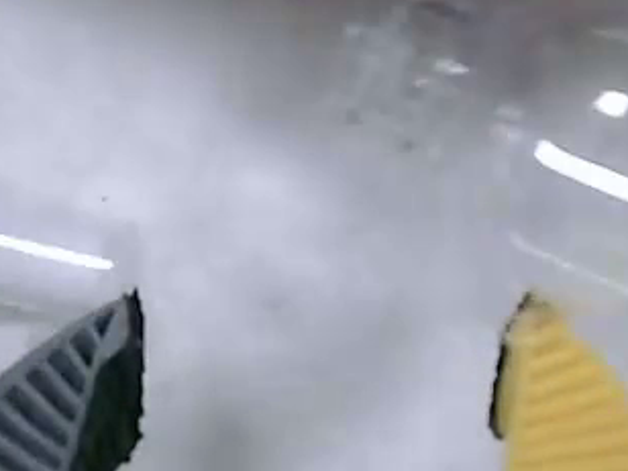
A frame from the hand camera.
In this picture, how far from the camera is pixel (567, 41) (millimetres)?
About 135 millimeters.
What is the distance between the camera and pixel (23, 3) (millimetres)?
About 145 millimeters.
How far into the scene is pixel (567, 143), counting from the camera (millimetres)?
About 140 millimeters.
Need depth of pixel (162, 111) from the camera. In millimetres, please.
About 148 millimeters.
